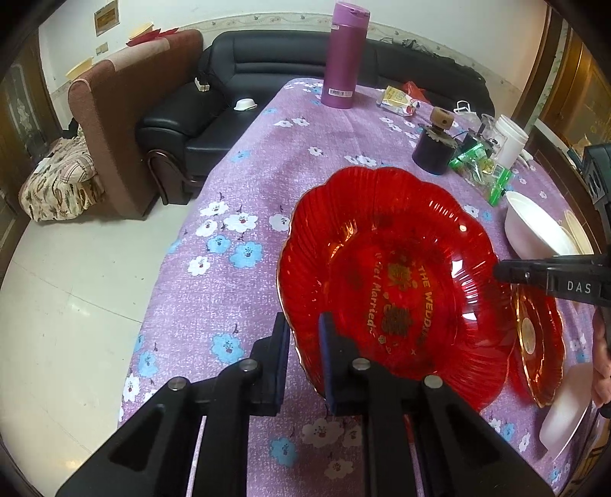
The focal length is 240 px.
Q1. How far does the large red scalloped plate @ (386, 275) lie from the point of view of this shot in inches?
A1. The depth of the large red scalloped plate @ (386, 275) is 6.8 in.

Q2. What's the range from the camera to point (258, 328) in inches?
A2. The camera sees point (258, 328) at a depth of 6.1 in.

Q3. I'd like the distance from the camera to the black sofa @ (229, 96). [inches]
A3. Looking through the camera, the black sofa @ (229, 96) is about 41.9 in away.

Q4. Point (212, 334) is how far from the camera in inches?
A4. The photo places point (212, 334) at a depth of 5.8 in.

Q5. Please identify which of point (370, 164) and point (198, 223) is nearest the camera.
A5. Comparing point (370, 164) with point (198, 223), the nearer to the camera is point (198, 223).

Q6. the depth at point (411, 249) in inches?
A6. The range from the camera to point (411, 249) is 7.2 in.

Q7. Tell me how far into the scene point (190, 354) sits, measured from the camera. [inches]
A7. The camera is separated from point (190, 354) by 5.4 in.

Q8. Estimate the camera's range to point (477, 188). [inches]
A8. Looking through the camera, point (477, 188) is about 11.1 in away.

